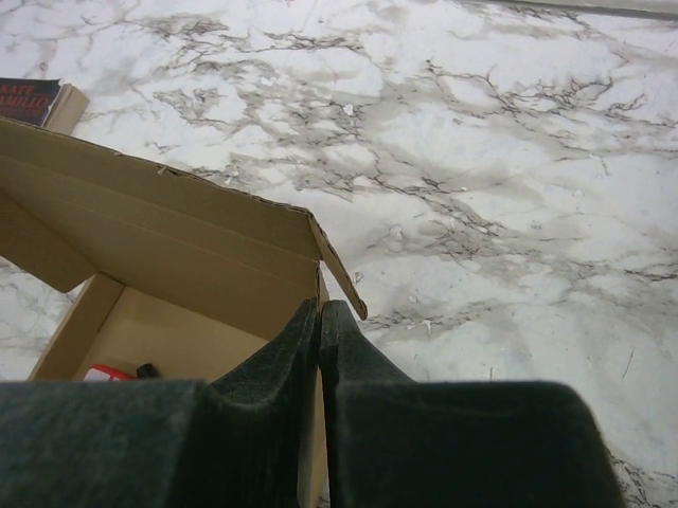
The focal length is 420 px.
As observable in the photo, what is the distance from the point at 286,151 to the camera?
348mm

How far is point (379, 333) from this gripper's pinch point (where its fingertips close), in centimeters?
13.9

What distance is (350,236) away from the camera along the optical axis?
31.0 centimetres

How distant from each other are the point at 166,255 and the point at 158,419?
0.634ft

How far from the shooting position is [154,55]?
0.417 metres

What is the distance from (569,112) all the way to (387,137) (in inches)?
5.63

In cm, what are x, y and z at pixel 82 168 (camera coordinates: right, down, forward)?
(-9.9, -3.3, 15.7)

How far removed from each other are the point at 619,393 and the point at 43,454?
0.294 meters

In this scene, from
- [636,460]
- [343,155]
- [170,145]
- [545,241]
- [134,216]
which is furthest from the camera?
[170,145]

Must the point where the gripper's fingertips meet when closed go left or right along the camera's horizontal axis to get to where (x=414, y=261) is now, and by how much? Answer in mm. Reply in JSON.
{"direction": "right", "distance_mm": 59}

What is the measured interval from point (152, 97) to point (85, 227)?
9.10 inches

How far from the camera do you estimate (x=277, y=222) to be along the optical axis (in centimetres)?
14.1

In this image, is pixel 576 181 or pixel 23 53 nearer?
pixel 576 181

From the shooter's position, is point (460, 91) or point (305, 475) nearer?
point (305, 475)

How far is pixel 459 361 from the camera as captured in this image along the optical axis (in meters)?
0.266

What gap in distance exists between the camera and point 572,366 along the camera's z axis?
255 mm

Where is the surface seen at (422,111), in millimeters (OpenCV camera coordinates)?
(67, -119, 343)

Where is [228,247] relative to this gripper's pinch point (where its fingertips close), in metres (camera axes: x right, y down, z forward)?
(-0.040, -0.022, 0.023)

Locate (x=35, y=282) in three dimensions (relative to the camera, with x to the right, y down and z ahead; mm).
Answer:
(-249, 21, 336)

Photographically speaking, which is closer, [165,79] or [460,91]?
[460,91]

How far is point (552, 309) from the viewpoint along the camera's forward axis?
27.0cm

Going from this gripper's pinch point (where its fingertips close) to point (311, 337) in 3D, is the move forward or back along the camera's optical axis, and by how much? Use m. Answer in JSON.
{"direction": "back", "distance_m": 0.039}

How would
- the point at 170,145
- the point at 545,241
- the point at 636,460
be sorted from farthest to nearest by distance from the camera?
1. the point at 170,145
2. the point at 545,241
3. the point at 636,460

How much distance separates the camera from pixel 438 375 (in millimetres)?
265

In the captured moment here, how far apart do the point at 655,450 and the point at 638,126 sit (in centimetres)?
22.6

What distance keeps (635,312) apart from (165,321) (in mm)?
313

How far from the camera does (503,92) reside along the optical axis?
13.35 inches
